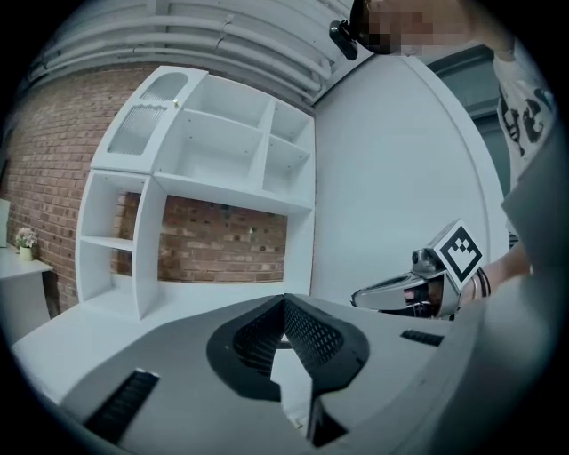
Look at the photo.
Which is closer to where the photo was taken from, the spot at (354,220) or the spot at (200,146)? The spot at (200,146).
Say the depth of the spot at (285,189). 0.881 m.
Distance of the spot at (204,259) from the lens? 0.668 m.
